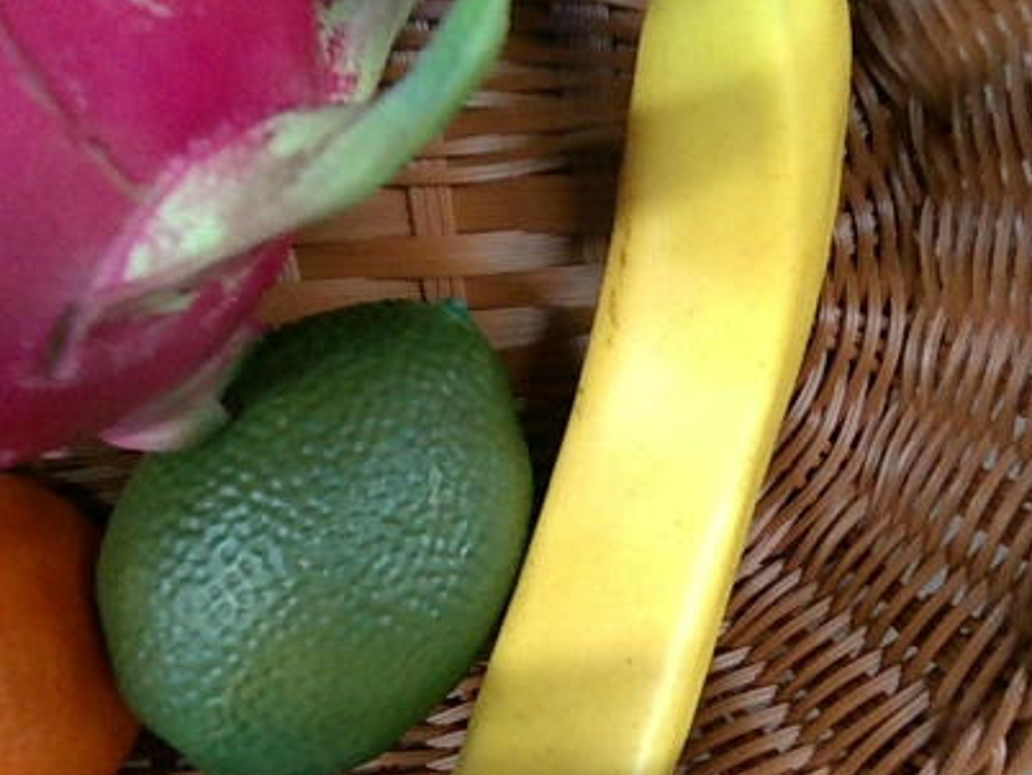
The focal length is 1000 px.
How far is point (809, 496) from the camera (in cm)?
20.8
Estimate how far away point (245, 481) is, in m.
0.147
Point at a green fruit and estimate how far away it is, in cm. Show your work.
Pixel: (324, 540)
Edges: (145, 724), (504, 372)
Apparent span = √((504 - 145)² + (724 - 372)²) = 503 px
True span ≈ 8.0 cm
Depth = focal length · true span / apparent span = 1000 · 8.0 / 503 = 15.9 cm
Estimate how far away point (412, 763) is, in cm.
20.8
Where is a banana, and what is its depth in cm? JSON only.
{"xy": [645, 463], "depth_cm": 15.9}
